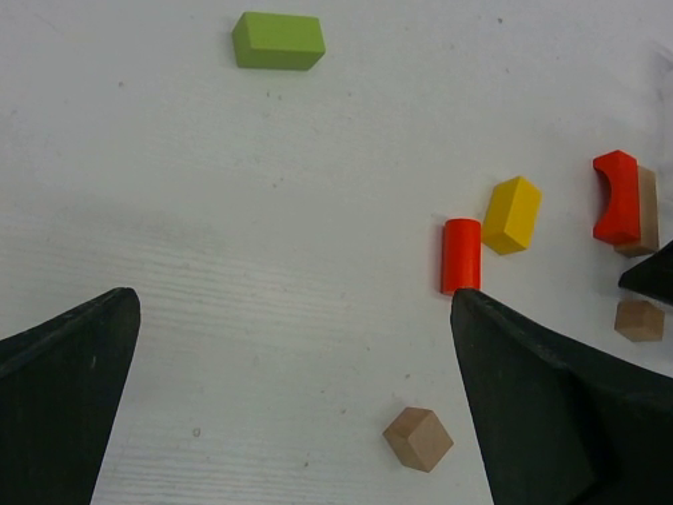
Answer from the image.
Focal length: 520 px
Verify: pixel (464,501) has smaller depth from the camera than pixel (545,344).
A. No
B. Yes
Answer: A.
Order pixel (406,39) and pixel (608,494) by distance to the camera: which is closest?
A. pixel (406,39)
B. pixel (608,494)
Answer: B.
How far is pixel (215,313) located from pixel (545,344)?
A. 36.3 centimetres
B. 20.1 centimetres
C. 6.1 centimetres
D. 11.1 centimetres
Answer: B.
